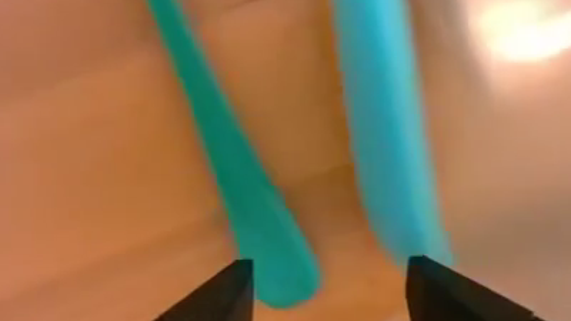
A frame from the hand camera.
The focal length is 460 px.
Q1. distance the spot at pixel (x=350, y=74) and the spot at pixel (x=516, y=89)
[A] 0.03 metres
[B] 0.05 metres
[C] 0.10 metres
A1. [B] 0.05 metres

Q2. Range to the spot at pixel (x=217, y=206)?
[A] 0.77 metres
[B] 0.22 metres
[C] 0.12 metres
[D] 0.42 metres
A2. [C] 0.12 metres

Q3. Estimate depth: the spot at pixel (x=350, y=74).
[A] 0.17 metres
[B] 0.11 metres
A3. [B] 0.11 metres

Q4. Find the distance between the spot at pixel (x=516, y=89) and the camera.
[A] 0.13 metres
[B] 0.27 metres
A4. [A] 0.13 metres

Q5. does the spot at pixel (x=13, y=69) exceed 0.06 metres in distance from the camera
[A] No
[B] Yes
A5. [B] Yes

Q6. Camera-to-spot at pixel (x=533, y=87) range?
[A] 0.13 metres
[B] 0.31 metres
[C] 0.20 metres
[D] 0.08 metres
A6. [A] 0.13 metres

